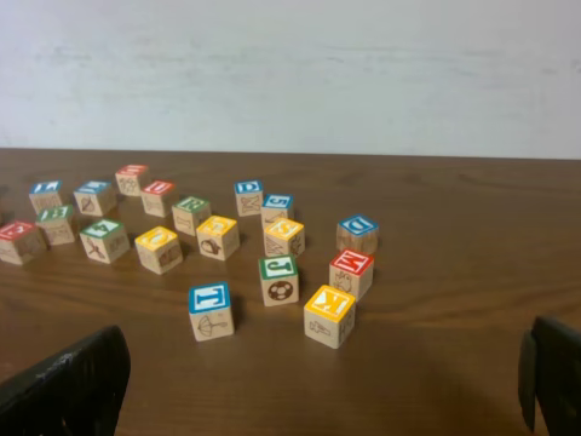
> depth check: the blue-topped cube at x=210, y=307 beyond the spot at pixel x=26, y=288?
No.
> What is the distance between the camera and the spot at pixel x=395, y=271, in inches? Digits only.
14.5
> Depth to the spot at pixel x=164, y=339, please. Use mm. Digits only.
314
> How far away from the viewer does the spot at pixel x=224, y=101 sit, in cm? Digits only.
59.0
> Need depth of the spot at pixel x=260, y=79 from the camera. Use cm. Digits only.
56.4
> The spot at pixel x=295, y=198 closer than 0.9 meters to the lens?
Yes.
